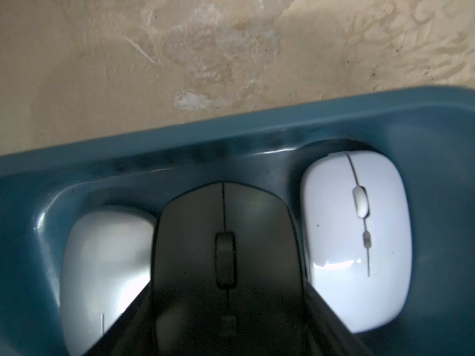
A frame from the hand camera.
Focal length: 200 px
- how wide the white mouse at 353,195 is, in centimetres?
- Approximately 5.4 centimetres.
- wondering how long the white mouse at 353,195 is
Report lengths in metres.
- Approximately 0.090 metres.
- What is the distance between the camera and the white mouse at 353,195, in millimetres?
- Approximately 103 millimetres.
